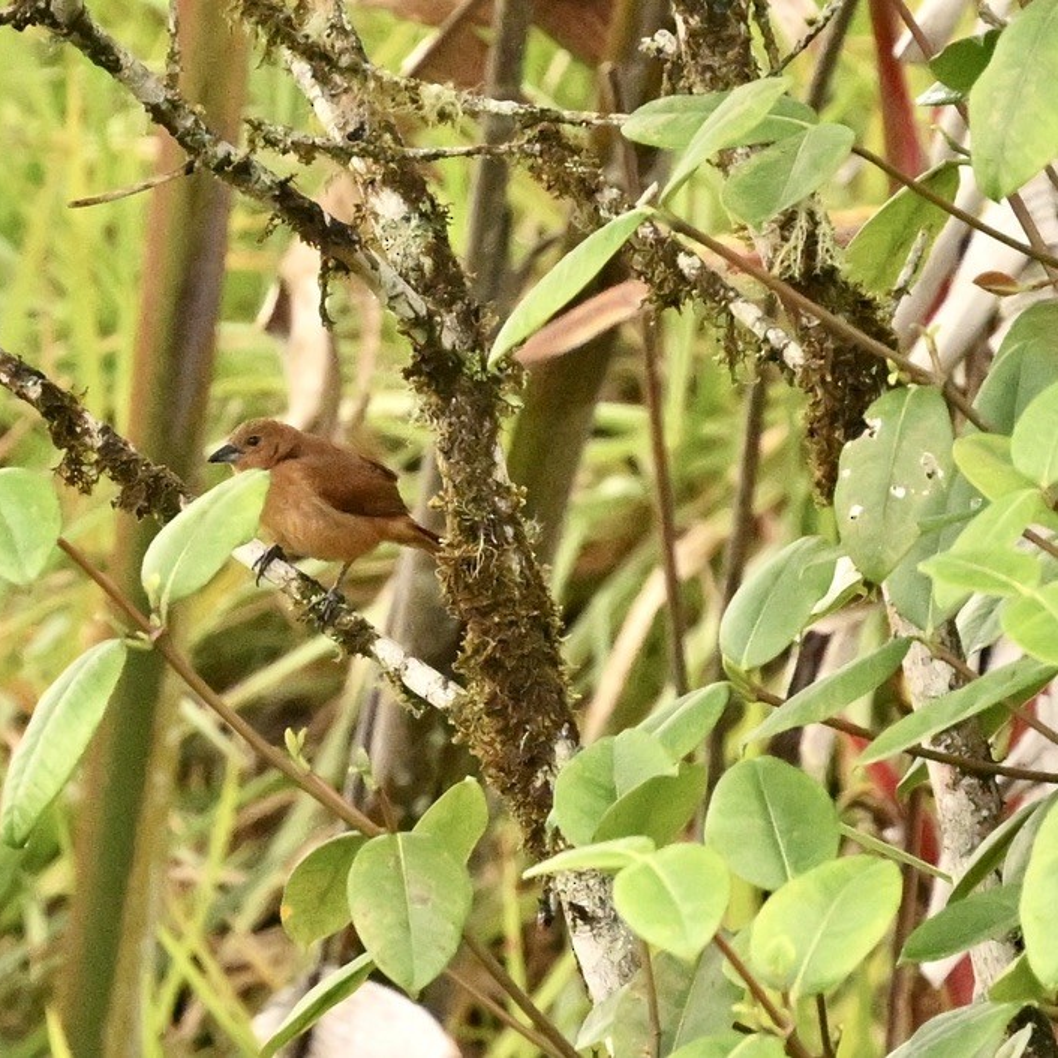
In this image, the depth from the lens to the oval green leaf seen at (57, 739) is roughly 1.54 meters.
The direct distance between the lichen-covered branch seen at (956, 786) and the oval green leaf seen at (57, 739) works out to 0.61 meters.
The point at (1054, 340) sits 1.67 meters from the camera.
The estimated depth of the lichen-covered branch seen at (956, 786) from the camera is 1.80 meters.
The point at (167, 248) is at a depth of 2.20 meters.
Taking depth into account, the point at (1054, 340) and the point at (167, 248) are 0.76 meters apart.
